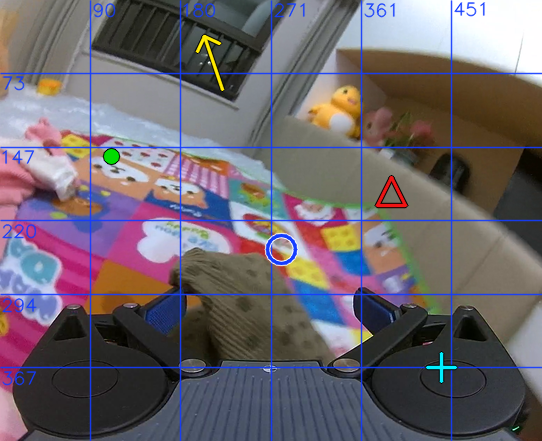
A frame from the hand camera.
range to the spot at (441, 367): 5.1 centimetres
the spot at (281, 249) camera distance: 56.3 centimetres
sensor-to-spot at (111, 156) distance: 54.5 centimetres
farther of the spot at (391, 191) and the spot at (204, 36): the spot at (204, 36)
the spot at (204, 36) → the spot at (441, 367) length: 248.5 centimetres
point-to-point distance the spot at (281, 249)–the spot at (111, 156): 47.0 centimetres
